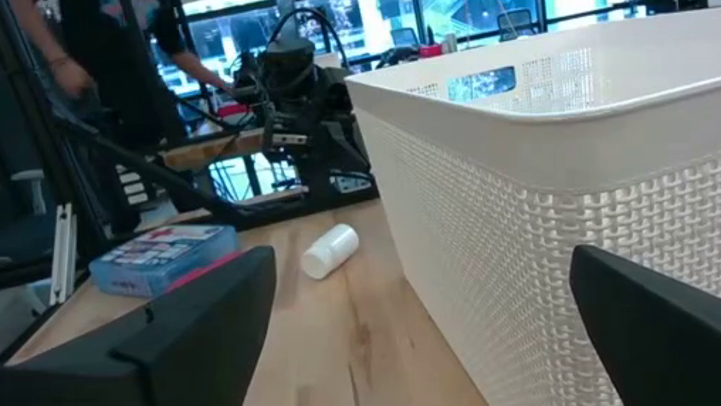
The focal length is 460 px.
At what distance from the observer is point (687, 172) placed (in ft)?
0.446

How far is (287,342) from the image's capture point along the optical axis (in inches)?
17.24

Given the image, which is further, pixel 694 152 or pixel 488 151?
pixel 488 151

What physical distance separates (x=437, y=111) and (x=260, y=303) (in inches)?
5.20

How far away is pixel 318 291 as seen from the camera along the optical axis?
1.694 feet

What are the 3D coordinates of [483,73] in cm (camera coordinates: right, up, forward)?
(13.1, 13.8, 48.1)

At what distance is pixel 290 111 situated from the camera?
2.002 feet

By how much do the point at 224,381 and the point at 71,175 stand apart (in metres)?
0.762

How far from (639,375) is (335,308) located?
0.408 m

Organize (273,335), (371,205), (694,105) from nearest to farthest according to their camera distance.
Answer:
(694,105), (273,335), (371,205)

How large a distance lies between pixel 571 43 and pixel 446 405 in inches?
15.58

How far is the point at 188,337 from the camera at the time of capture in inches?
2.76

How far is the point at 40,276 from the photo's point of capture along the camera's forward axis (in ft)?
2.581

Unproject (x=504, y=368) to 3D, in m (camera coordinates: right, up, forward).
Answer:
(0.077, -0.089, 0.244)

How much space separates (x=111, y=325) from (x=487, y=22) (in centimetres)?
464.6

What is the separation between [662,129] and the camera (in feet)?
0.421

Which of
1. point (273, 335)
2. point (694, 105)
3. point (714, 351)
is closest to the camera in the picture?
point (714, 351)

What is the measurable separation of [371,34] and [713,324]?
14.889ft

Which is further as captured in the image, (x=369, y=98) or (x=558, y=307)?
(x=369, y=98)

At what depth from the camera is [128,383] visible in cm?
5.7

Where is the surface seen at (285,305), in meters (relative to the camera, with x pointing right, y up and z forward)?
(-0.079, -0.110, 0.502)

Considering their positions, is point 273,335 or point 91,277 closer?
point 273,335

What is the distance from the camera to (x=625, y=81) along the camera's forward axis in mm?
462
